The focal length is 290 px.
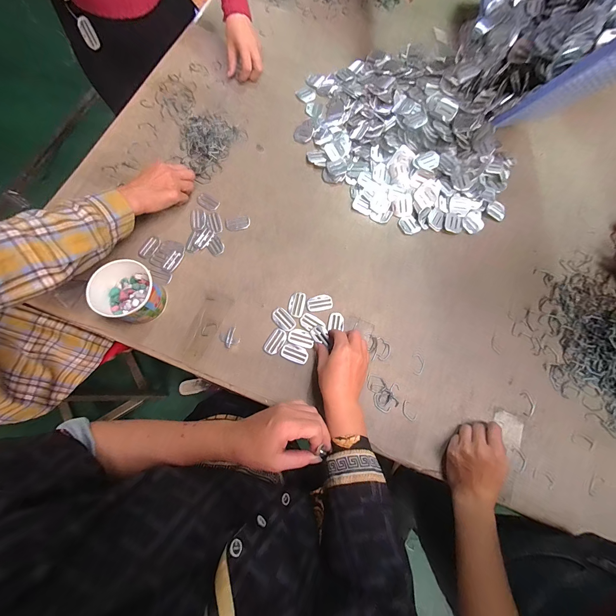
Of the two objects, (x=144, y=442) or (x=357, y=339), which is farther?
(x=357, y=339)

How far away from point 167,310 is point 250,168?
0.332 m

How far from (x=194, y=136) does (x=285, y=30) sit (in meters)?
0.396

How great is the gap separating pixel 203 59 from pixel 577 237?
90.7 centimetres

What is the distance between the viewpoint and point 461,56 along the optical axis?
576mm

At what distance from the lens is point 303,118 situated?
2.069 feet

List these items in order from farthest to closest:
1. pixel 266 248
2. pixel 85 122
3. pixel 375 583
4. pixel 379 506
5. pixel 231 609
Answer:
pixel 85 122, pixel 266 248, pixel 379 506, pixel 375 583, pixel 231 609

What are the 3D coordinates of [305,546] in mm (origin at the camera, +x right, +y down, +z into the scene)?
(-3, 292, 348)

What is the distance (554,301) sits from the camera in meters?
0.518

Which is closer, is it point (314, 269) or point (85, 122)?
point (314, 269)

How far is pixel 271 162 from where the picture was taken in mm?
597

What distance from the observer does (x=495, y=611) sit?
27.9 cm

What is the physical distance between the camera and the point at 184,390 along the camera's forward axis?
47.74 inches

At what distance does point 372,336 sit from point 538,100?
43.8 centimetres

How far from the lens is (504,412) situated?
1.519ft

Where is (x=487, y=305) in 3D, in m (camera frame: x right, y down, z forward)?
(0.323, -0.005, 0.514)

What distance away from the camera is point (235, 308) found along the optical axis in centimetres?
50.3

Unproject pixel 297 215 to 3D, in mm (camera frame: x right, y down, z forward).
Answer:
(-21, -182, 557)

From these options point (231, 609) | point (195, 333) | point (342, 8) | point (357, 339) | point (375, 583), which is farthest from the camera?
point (342, 8)

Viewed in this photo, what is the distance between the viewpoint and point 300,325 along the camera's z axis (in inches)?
19.51

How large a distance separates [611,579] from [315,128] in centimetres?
80.2

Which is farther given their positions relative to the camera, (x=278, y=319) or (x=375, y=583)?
(x=278, y=319)

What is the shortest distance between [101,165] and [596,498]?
3.443 feet
